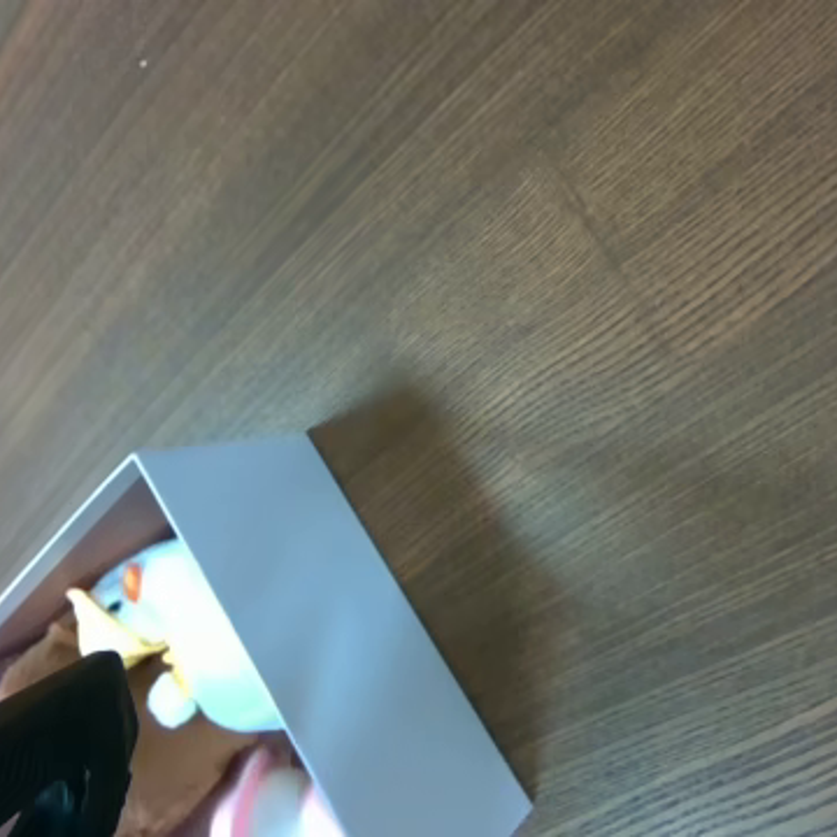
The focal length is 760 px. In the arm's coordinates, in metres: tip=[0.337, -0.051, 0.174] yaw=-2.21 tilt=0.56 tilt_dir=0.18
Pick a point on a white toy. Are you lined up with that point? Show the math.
White toy: at (149, 612)
Where the gripper would land: (735, 488)
Offset right in the picture ≈ -0.218 m
Offset up in the picture ≈ -0.056 m
Picture right, in the arm's axes = (cos(yaw), sin(yaw)) = (cos(-2.21), sin(-2.21)) = (-0.597, -0.803)
Picture up, in the arm's axes = (-sin(yaw), cos(yaw)) = (0.803, -0.597)
Move = offset right × picture right + offset up × picture up = -0.218 × (-0.597, -0.803) + (-0.056) × (0.803, -0.597) = (0.085, 0.208) m
Goal = tip + move = (0.337, -0.051) + (0.085, 0.208) = (0.422, 0.157) m
Length of the move = √(0.085² + 0.208²) = 0.225 m
Lined up (within 0.02 m)? 0.225 ≥ 0.02, so no
